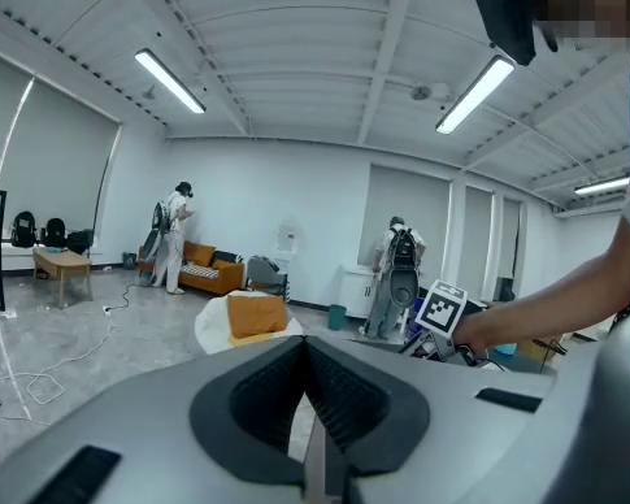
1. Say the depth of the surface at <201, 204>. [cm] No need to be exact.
About 313 centimetres.
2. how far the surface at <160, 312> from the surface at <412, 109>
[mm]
About 3881 millimetres.
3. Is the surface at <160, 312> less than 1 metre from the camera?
No.
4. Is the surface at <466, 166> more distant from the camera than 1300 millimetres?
Yes.
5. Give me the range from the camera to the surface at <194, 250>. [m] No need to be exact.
About 2.94 metres.
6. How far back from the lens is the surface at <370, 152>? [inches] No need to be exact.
About 116 inches.
